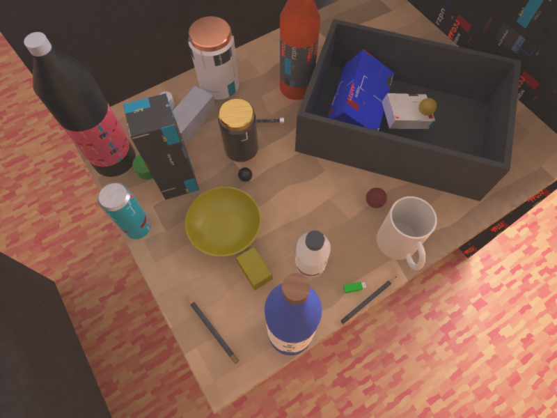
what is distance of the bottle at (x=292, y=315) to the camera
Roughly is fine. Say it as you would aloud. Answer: Fifty centimetres.
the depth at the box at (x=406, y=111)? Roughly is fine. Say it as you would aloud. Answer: Eighty-two centimetres.
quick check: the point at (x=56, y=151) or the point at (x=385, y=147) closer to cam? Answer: The point at (x=385, y=147).
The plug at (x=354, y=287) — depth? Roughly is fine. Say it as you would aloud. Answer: Seventy-four centimetres.
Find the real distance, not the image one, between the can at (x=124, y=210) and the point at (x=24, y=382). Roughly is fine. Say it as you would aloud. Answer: Fifty centimetres.
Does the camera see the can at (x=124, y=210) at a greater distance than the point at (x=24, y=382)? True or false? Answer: False.
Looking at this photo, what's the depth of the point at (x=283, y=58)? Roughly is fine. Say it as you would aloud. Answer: Eighty-four centimetres.
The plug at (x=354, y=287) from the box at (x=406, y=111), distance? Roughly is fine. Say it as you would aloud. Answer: Thirty-six centimetres.
